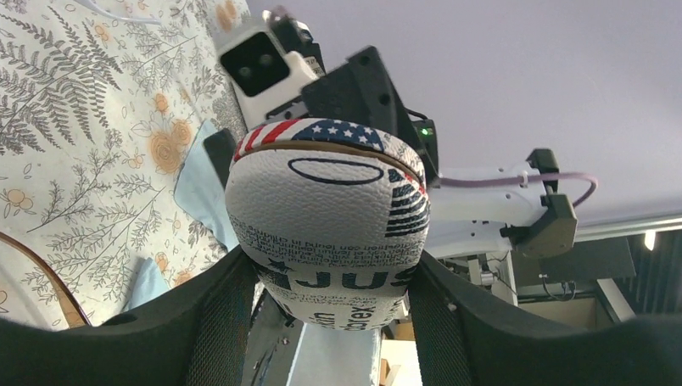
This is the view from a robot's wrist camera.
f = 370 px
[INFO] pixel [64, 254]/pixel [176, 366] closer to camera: pixel [176, 366]
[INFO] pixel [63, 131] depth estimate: 28.3 centimeters
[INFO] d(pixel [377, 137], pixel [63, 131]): 29.5 centimeters
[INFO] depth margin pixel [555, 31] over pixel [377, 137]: 55.5 centimeters
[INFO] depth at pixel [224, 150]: 25.8 centimeters
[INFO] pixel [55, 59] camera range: 28.8 centimeters
